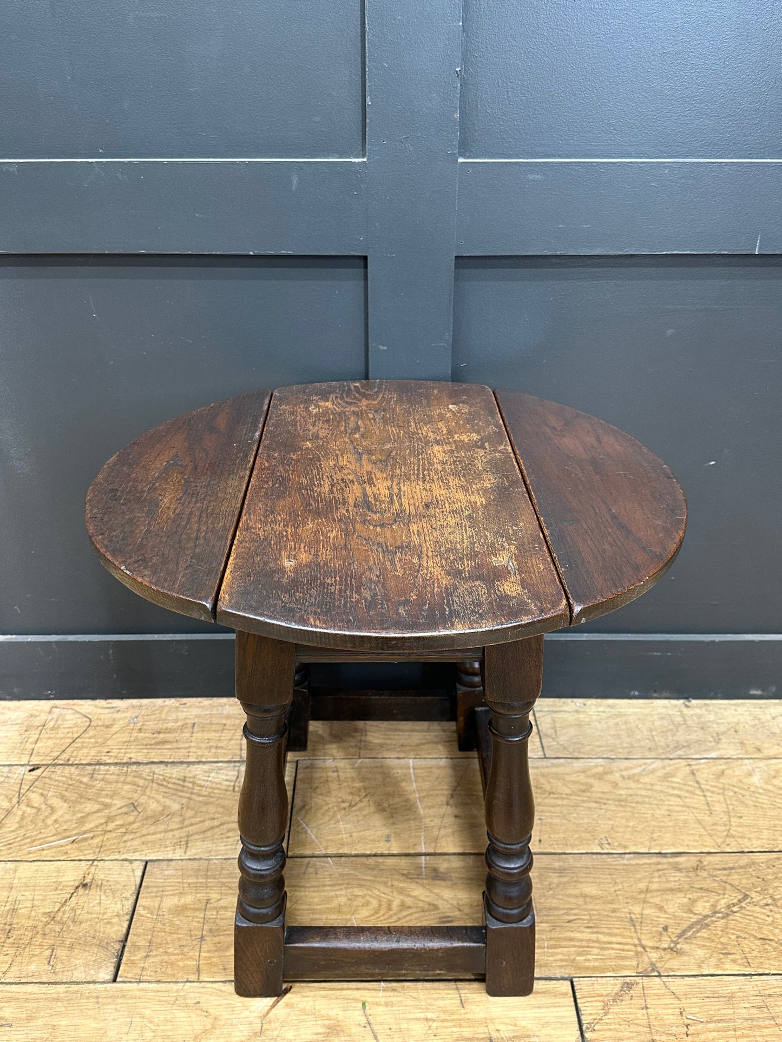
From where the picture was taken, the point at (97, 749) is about 1.57 metres away.
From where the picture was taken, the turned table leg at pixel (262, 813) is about 1.19 metres away.
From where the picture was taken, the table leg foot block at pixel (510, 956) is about 1.24 metres away.
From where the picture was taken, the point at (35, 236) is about 1.39 metres away.
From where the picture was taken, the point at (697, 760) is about 1.55 metres away.
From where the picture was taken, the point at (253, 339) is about 1.46 metres away.
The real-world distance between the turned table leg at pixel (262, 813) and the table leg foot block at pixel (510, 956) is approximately 0.30 metres.
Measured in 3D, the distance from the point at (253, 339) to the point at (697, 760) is 0.78 metres.
